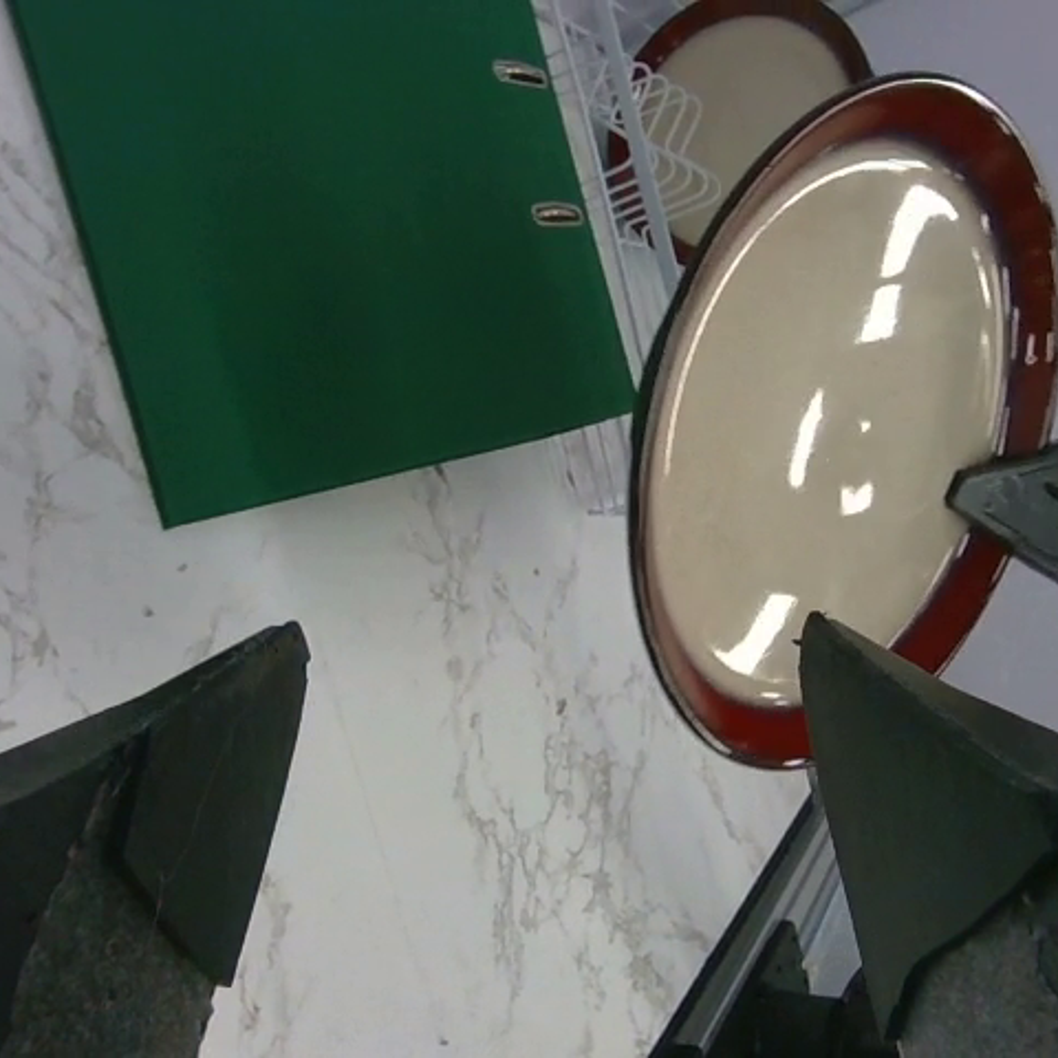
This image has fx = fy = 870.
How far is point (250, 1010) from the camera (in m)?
0.326
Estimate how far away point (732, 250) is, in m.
0.219
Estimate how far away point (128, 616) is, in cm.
31.5
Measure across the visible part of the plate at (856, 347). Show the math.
Physical size: about 19.5 cm
Edge pixels: (729, 753), (954, 79)
Size in the image = sqrt((954 - 729)^2 + (753 - 79)^2) = 711 px
